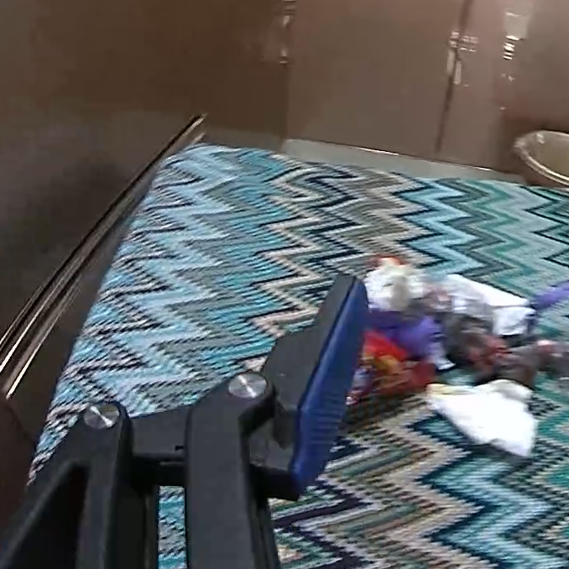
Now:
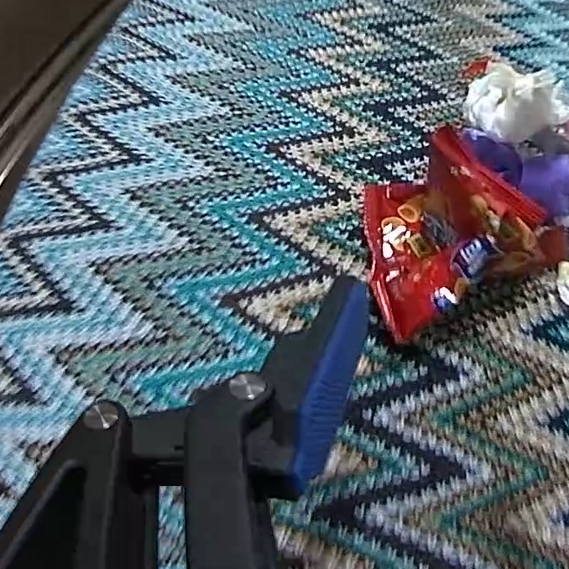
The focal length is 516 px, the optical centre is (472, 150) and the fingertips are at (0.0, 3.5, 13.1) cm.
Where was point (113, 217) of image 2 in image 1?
[147, 360]
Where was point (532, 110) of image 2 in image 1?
[402, 290]
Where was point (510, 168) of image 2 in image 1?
[392, 327]
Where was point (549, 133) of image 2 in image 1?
[417, 303]
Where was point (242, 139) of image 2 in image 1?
[226, 314]
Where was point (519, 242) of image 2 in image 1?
[394, 370]
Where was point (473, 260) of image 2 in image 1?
[360, 383]
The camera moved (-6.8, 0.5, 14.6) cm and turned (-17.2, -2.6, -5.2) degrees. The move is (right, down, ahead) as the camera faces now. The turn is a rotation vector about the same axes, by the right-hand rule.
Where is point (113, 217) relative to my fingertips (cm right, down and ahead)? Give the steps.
Same point in image 1: (147, 360)
Lens distortion: too large to triangulate
Estimated depth ≈ 19.5 cm
Right of the camera ≈ -16.6 cm
Down from the camera ≈ 3.1 cm
Offset = (right, down, depth) − fingertips = (-16.6, 3.1, 19.5) − (0.0, 3.5, 13.1) = (-16.6, -0.4, 6.4) cm
Between the fingers? no
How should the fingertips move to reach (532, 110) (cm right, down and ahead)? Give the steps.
Same point in image 1: (402, 290)
Lens distortion: small
With the camera's turn undone = (402, 290) rotated by (17.2, 2.6, 5.2) degrees = (423, 126)
Disparity in x = 423 − 532 = -109 px
Pixels from centre = 423 − 472 = -49 px
Depth = (focal length × move right − pixels from centre × move ahead) ÷ disparity = (516 × (-6.8) − (-49) × 14.6) ÷ (-109) = (-3508.8 − (-715.4)) ÷ (-109) = -2793.4 ÷ (-109) = 25.6 cm
Right of the camera = (x − centre x) × depth ÷ focal length = (532 − 472) × 25.6 ÷ 516 = 3.0 cm
Down from the camera = (y − centre y) × depth ÷ focal length = (110 − 150) × 25.6 ÷ 516 = -2.0 cm
Offset = (right, down, depth) − fingertips = (3.0, -2.0, 25.6) − (0.0, 3.5, 13.1) = (3.0, -5.5, 12.5) cm
Between the fingers? no
